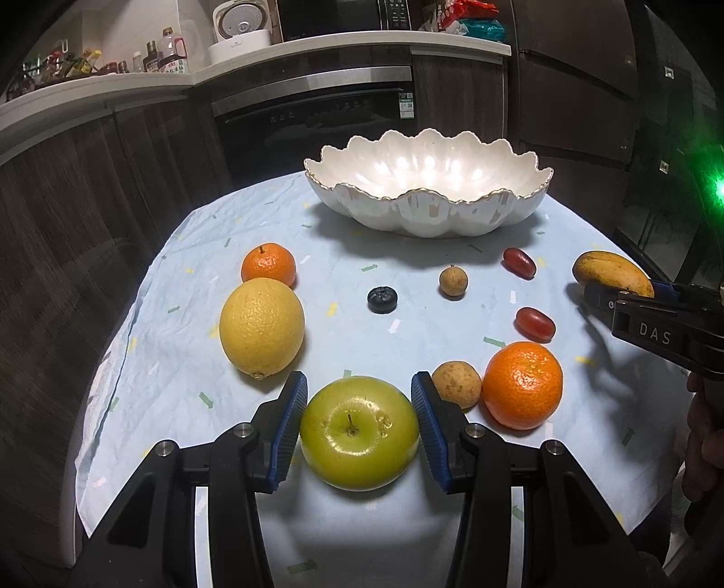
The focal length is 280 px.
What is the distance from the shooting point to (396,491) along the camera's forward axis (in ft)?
0.353

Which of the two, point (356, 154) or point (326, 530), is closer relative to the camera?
point (326, 530)

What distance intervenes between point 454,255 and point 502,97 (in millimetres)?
843

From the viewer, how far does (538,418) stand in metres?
0.103

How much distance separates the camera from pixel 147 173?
0.384m

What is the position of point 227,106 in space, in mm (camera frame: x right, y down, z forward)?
(-378, -576, 579)

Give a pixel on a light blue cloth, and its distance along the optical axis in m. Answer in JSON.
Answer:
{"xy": [180, 362], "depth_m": 0.178}

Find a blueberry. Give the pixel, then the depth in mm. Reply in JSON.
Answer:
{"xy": [383, 299], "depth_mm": 193}

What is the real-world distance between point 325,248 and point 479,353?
0.175 m

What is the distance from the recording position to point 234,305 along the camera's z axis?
0.146 meters

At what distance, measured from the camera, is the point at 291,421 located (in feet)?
0.292

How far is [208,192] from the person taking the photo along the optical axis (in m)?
0.669

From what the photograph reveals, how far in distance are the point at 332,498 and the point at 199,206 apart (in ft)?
2.429

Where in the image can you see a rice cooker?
(238, 30)

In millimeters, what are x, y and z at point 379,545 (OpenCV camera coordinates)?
(9, 105, 89)

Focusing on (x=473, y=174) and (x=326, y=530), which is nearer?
(x=326, y=530)

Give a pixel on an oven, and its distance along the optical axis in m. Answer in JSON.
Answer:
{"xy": [312, 121], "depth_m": 0.665}

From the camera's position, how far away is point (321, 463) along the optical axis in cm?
8.6

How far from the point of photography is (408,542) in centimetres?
8.8

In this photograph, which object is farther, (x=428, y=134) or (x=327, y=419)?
(x=428, y=134)

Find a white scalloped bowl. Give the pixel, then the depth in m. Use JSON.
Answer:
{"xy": [428, 215], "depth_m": 0.201}

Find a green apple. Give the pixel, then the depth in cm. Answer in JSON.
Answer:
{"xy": [359, 431], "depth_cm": 9.0}

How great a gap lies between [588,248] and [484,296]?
166 millimetres
